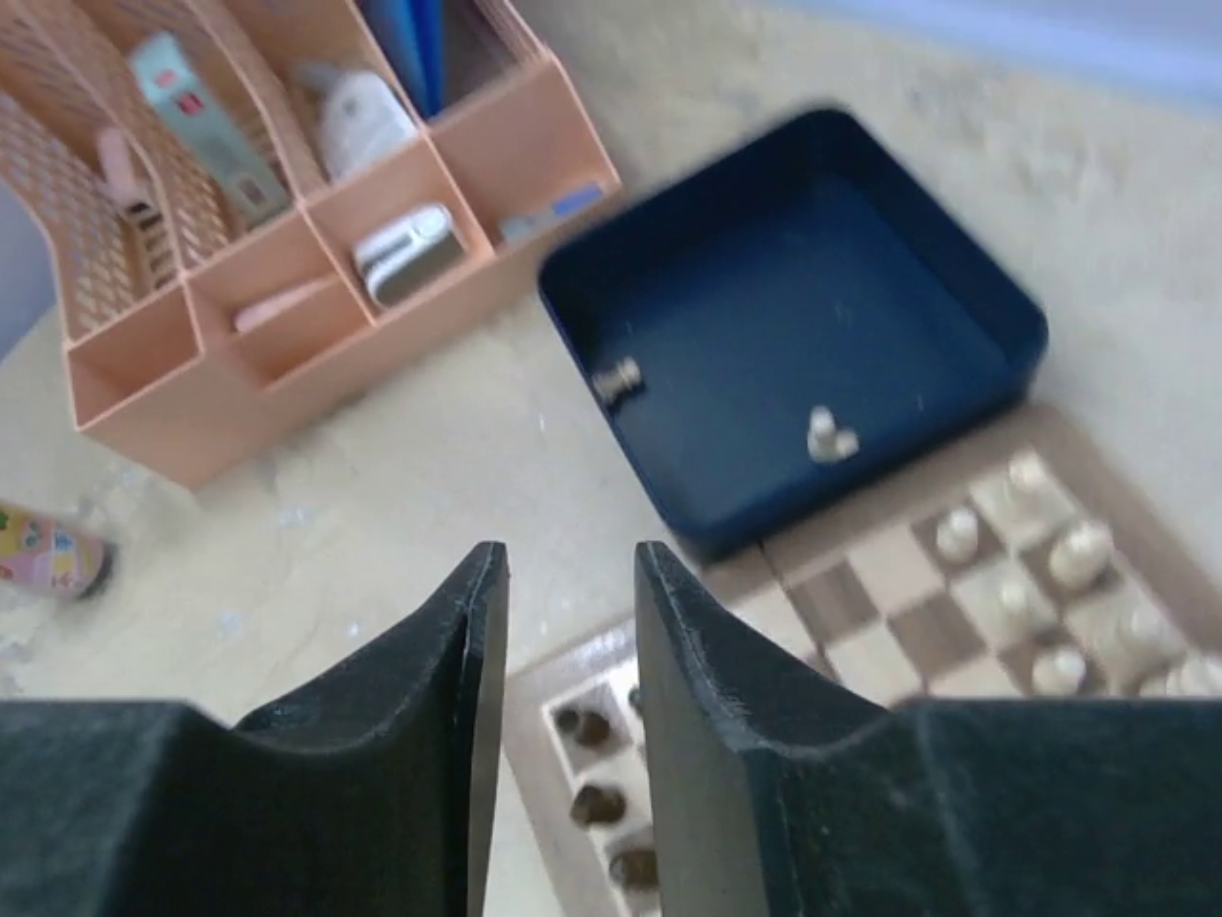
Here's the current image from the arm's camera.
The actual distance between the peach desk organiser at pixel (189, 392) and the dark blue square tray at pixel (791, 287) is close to 33.4 cm.
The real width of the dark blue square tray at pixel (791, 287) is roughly 19.3 cm.
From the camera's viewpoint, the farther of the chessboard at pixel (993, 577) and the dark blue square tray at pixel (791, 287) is the dark blue square tray.
